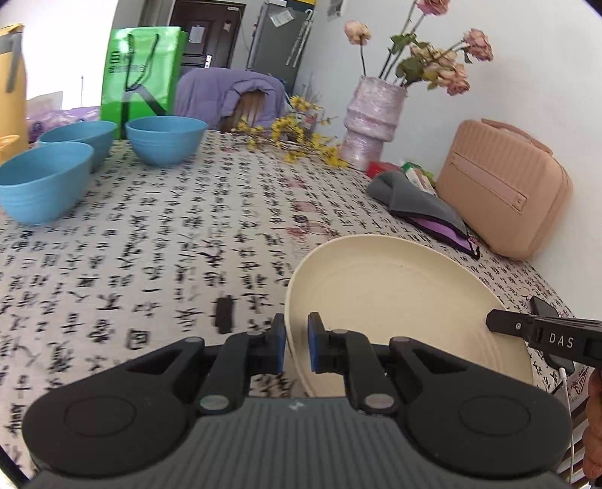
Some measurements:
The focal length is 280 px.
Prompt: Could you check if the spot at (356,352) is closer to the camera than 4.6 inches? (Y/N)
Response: Y.

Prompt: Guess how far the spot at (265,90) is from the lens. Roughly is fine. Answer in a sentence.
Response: Its depth is about 43 inches.

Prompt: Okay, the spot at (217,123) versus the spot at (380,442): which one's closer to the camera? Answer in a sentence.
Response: The spot at (380,442) is in front.

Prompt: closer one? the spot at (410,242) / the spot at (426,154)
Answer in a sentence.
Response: The spot at (410,242) is nearer the lens.

